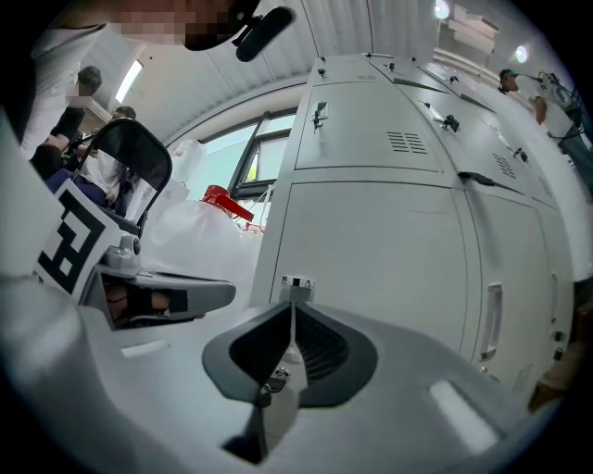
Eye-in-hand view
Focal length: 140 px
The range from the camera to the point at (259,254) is 196 mm.
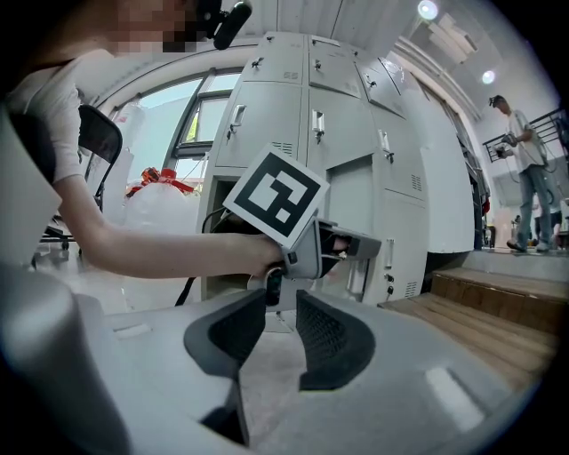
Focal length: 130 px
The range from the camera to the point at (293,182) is 102 mm.
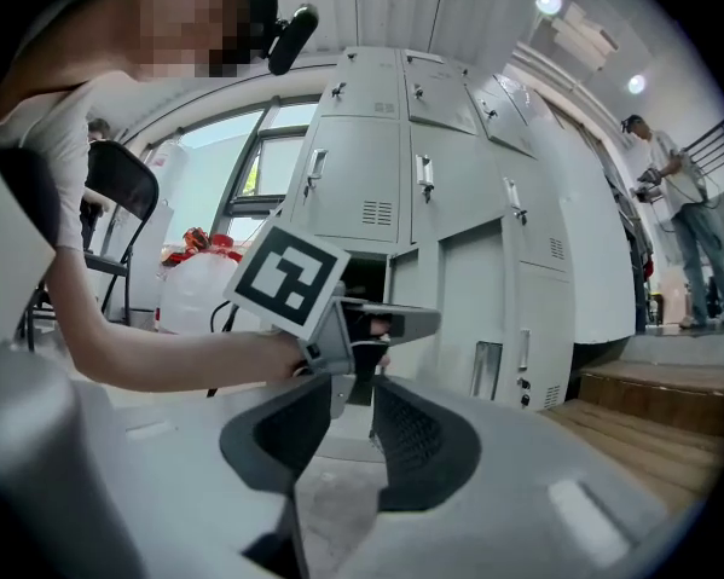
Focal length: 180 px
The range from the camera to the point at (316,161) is 427 mm.
